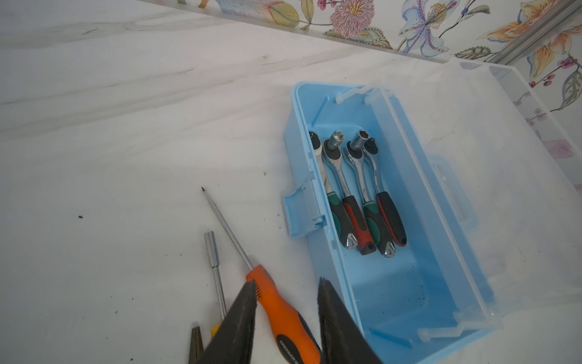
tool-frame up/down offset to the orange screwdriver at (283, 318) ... 100mm down
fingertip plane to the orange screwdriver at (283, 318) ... 49mm
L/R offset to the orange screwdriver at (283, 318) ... 3mm left
